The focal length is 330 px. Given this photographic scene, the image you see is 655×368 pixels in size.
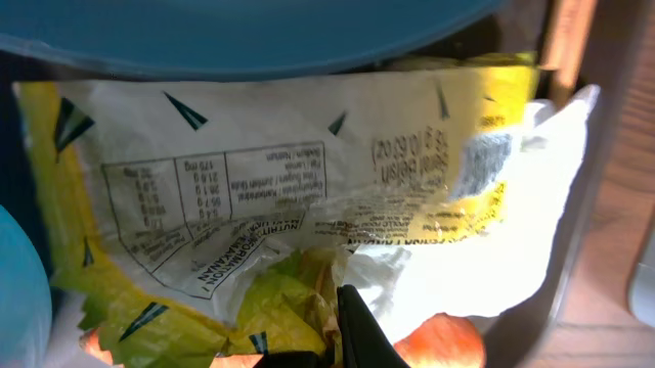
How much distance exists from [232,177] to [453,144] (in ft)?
0.25

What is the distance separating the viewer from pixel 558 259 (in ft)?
0.46

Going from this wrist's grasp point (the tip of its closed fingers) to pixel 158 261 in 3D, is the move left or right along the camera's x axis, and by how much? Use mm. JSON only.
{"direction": "left", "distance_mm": 53}

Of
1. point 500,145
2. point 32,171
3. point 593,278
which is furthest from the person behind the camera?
point 593,278

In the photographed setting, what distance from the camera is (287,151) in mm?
109

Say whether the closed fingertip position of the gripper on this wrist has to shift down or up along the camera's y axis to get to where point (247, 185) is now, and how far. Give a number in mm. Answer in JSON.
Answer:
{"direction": "up", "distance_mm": 33}

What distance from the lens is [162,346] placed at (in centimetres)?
9.4

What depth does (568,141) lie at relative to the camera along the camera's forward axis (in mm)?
124

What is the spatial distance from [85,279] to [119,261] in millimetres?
12

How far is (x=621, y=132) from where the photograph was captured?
15.3 centimetres

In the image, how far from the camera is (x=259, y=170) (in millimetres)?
108

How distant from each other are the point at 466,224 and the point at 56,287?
0.14 meters

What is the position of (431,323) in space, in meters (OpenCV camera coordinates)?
(0.036, 0.050, 0.118)

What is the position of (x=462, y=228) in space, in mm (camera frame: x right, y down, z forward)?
(49, 16, 123)

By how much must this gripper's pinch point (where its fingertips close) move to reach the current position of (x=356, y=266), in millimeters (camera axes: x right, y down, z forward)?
(10, -7, 15)

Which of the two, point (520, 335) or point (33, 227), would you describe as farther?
point (520, 335)

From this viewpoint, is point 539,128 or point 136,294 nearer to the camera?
point 136,294

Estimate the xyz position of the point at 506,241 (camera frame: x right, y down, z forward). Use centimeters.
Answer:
(6.8, 2.2, 12.9)

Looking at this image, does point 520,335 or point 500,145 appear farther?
point 520,335

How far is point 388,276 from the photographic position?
114mm

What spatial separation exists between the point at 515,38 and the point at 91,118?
14.4cm

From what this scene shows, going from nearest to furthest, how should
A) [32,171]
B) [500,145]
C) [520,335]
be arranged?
[32,171]
[500,145]
[520,335]

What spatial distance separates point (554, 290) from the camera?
143 millimetres

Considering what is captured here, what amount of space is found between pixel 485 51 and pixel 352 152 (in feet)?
0.20

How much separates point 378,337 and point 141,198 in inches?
3.18

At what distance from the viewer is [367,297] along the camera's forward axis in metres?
0.11

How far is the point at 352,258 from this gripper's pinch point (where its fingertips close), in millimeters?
20
